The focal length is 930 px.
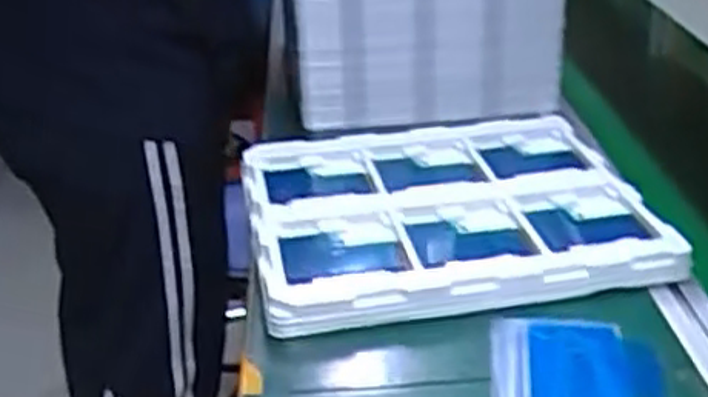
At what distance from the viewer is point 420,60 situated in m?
0.94

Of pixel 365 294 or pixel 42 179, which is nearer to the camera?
pixel 365 294

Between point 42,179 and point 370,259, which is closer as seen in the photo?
point 370,259

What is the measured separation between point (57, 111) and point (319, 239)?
0.39m

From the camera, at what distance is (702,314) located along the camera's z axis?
2.198 ft

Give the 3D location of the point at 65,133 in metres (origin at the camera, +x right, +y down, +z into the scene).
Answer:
(-0.302, -0.069, 1.000)

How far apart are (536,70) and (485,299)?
0.33m

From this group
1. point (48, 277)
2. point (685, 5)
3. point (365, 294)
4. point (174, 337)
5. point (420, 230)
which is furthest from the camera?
point (48, 277)

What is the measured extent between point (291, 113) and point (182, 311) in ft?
0.90

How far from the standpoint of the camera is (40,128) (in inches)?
39.66

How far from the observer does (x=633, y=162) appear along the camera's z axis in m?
1.06

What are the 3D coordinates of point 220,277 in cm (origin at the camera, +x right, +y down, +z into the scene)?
(-19.0, 11.3, 136.0)

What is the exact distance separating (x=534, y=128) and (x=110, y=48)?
441 mm

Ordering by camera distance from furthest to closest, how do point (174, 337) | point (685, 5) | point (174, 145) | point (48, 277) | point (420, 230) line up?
point (48, 277)
point (174, 337)
point (174, 145)
point (685, 5)
point (420, 230)

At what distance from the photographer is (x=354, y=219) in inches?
30.10

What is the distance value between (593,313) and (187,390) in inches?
25.20

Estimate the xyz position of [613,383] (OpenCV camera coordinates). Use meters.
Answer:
(0.164, 0.118, 0.583)

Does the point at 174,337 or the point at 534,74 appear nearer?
the point at 534,74

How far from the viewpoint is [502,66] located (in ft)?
2.96

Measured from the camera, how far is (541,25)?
88.0cm

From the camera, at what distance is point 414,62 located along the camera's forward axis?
951mm

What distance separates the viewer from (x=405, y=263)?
2.284 feet

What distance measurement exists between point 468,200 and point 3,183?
6.874 ft
